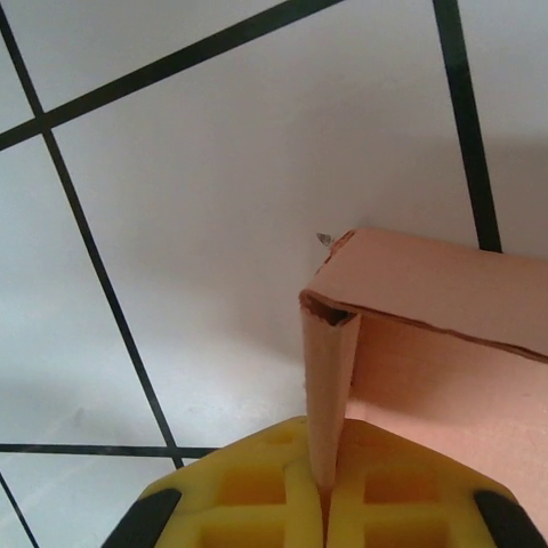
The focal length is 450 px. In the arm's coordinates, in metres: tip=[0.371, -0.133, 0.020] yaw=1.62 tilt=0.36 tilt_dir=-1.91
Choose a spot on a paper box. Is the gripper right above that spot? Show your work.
Paper box: at (530, 370)
Spot straight below the gripper: (335, 412)
Error right in the picture ≈ 0.038 m
Error up in the picture ≈ 0.019 m
Picture right, in the arm's axes = (cos(yaw), sin(yaw)) = (cos(1.62), sin(1.62)) = (-0.049, 0.999)
Picture up, in the arm's axes = (-sin(yaw), cos(yaw)) = (-0.999, -0.049)
Move = error right × picture right + error up × picture up = 0.038 × (-0.049, 0.999) + 0.019 × (-0.999, -0.049) = (-0.021, 0.037) m
Goal = tip + move = (0.371, -0.133) + (-0.021, 0.037) = (0.350, -0.096) m
Distance to move = √((-0.021)² + 0.037²) = 0.043 m
Lined up (within 0.02 m)? 0.043 ≥ 0.02, so no
